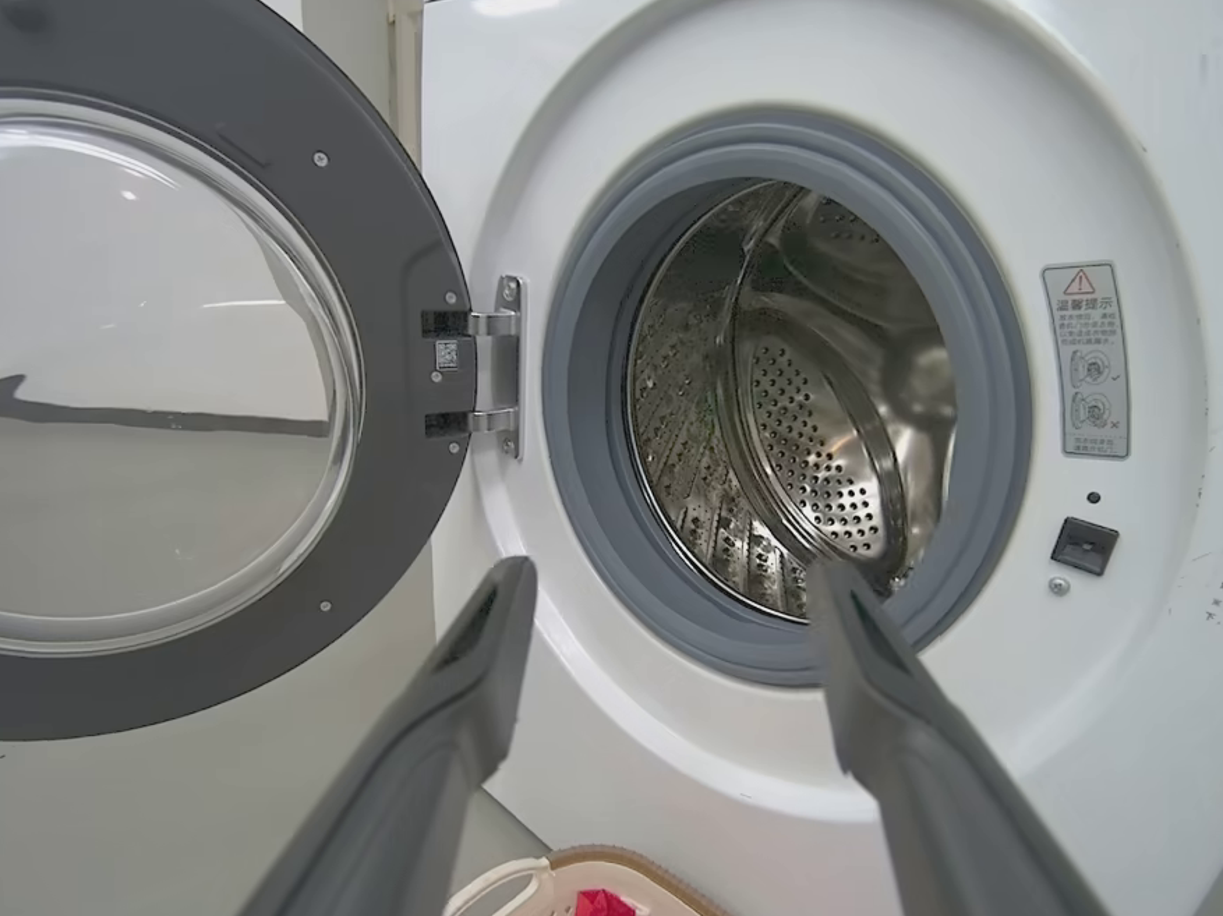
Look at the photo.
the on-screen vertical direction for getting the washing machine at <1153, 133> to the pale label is down
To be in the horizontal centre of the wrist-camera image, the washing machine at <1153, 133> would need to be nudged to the left.
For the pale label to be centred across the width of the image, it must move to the left.
